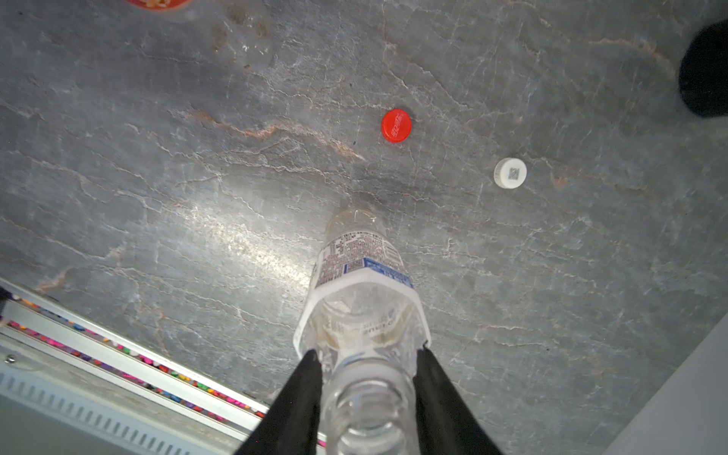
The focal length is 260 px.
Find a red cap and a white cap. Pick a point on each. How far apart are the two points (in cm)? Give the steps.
Red cap: pixel (395, 122), depth ≈ 24.8 cm
White cap: pixel (509, 174), depth ≈ 26.5 cm
Offset across the image ≈ 12.8 cm
Depth offset = 26.5 - 24.8 = 1.7 cm
Straight-line distance = √(offset across the image² + depth offset²) = √(12.8² + 1.7²) = 12.9 cm
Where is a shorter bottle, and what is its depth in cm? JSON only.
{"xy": [231, 25], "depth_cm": 23.3}
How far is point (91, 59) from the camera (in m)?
0.231
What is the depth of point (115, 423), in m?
0.307
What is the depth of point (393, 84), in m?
0.251
